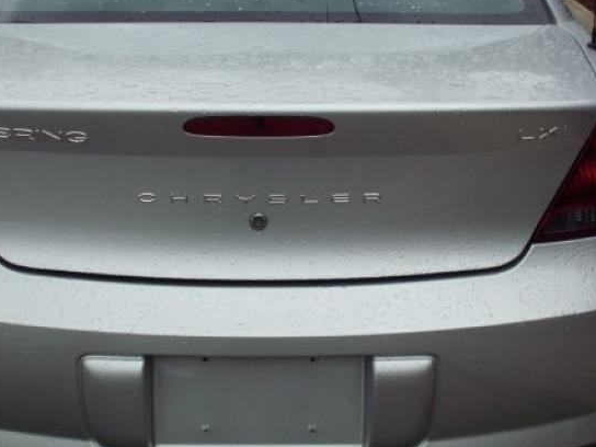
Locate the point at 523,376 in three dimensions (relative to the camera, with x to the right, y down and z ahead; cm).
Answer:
(45, 31, 247)

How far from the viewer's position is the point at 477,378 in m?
2.44

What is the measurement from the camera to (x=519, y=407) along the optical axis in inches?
98.7

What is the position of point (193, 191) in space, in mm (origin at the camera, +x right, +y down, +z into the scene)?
(-207, -64, 2406)

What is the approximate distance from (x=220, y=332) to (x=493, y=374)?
551mm

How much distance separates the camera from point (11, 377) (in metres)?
2.44

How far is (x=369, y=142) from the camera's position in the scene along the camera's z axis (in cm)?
240

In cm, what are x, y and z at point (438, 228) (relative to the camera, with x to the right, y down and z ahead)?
(28, 1, 246)

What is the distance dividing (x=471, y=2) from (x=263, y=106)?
2.97 feet

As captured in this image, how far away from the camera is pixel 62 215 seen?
245 centimetres

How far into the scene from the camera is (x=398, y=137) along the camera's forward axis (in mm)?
2401

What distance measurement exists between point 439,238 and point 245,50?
61cm

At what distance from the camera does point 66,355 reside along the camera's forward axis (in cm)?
239

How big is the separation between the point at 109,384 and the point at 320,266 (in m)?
0.47

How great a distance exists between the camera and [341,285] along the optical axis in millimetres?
2429

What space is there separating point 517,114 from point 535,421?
2.07 ft

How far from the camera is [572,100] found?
2.54m

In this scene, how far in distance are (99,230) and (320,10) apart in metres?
0.89
